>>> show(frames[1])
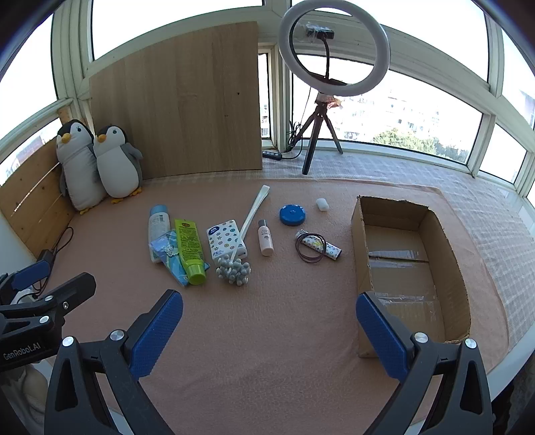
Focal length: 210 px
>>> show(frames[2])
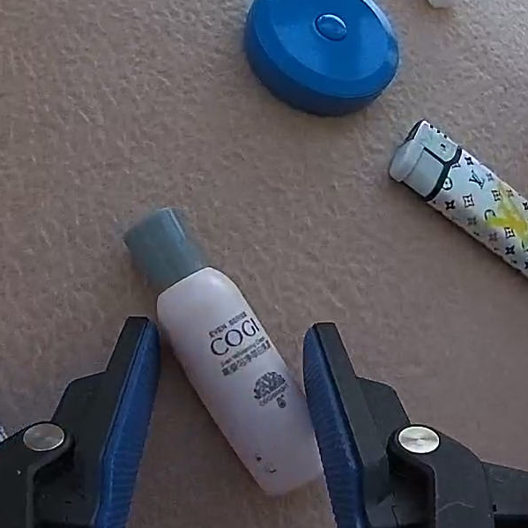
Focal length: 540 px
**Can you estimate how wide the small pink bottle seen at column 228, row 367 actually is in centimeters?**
roughly 2.1cm

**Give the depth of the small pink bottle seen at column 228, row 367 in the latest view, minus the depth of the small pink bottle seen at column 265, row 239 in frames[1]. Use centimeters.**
-22.6cm

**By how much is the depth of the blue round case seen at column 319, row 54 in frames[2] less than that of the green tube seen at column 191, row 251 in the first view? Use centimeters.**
17.0cm

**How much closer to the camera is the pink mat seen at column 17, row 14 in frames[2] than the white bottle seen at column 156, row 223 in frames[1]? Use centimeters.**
21.5cm

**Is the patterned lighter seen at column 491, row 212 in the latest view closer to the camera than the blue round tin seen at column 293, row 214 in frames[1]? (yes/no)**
yes

